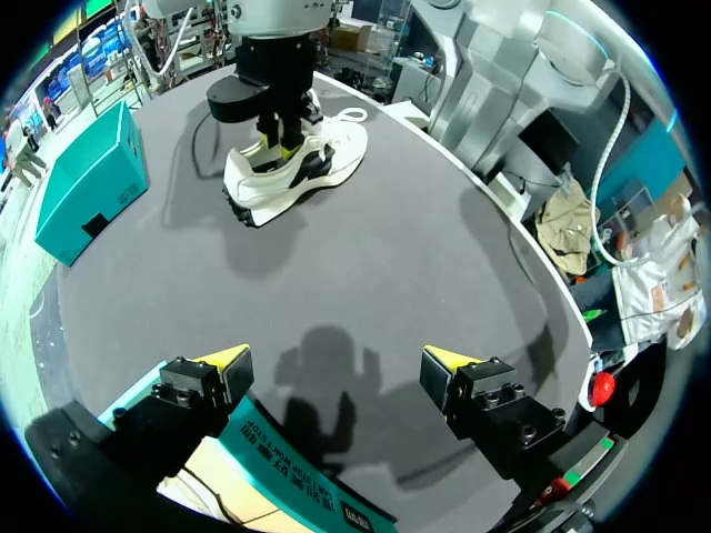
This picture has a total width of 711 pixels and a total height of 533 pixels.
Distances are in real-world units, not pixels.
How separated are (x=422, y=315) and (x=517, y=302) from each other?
0.22 m

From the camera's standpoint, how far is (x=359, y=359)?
29.7cm

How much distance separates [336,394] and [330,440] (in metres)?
0.07

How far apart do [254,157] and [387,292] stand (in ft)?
0.96

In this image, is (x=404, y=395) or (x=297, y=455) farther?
(x=404, y=395)

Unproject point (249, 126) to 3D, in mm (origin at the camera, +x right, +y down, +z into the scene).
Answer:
(-234, -331, 449)

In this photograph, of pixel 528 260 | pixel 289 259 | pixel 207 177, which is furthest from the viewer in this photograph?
pixel 528 260

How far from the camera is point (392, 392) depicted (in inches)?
11.18

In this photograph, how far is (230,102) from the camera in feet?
0.51

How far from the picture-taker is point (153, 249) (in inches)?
11.92

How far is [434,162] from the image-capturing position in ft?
1.58

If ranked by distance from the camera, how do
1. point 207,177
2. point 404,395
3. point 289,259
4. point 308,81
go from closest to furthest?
point 308,81
point 404,395
point 289,259
point 207,177

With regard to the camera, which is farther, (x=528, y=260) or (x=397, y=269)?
(x=528, y=260)

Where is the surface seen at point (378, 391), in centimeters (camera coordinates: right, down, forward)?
(4.0, 16.8, 28.3)

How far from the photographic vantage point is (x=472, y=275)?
37.7 centimetres

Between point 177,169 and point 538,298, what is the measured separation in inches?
32.59

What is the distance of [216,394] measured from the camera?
6.8cm

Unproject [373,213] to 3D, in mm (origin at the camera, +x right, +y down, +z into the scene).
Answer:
(43, -89, 392)

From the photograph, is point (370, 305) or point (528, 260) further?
point (528, 260)

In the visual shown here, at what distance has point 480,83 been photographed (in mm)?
468

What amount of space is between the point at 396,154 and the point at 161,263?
19.93 inches

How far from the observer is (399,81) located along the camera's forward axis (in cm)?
105.2

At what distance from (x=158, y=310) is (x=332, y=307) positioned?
275 mm
